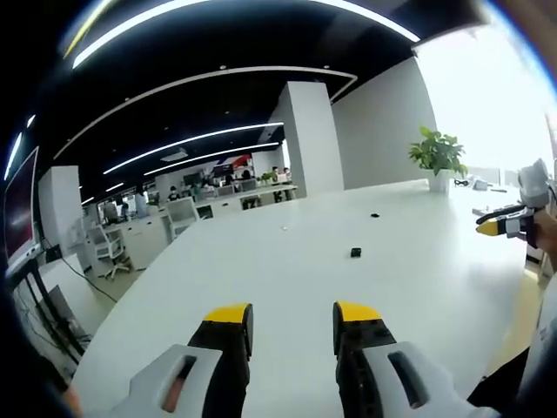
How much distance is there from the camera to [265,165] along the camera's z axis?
5579mm

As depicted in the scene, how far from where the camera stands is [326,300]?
27.3 cm

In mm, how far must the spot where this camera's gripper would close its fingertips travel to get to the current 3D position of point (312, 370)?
122

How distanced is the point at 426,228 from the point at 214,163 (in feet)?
19.766

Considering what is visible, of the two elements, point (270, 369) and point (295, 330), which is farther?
point (295, 330)

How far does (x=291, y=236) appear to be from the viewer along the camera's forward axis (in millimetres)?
596

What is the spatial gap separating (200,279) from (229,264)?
0.291 feet

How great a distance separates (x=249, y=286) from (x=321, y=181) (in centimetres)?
327.0

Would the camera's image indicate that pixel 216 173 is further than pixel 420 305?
Yes

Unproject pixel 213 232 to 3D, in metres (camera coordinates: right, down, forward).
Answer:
(-0.329, 0.056, 0.789)

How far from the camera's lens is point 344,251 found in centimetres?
43.7

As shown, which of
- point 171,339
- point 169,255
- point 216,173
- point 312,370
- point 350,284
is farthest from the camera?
point 216,173

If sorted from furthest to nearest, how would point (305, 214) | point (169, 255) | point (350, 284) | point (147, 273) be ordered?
point (305, 214) > point (169, 255) > point (147, 273) > point (350, 284)

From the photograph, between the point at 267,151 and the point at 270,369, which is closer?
the point at 270,369

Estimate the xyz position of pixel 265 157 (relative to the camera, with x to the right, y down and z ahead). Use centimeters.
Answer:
(-68.2, -193.9, 553.7)

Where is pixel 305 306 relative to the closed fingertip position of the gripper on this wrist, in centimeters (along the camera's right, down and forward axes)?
(3.1, 8.5, 14.5)

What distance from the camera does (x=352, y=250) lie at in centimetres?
41.6

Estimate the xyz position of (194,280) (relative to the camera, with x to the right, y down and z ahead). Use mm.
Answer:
(-216, 143, 379)

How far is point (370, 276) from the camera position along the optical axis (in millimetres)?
312

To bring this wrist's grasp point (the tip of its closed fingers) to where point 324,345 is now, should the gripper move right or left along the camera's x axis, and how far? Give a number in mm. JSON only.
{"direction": "right", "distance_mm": 48}

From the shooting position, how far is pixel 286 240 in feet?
1.866

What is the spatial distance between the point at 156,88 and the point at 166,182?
365.5cm

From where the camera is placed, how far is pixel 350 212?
0.775m

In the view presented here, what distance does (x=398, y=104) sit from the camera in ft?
7.124

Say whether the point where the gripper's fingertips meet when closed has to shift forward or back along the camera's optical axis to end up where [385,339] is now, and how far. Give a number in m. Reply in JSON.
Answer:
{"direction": "back", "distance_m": 0.064}

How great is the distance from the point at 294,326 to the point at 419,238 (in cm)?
41.4

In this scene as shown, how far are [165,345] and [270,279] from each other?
0.781 feet
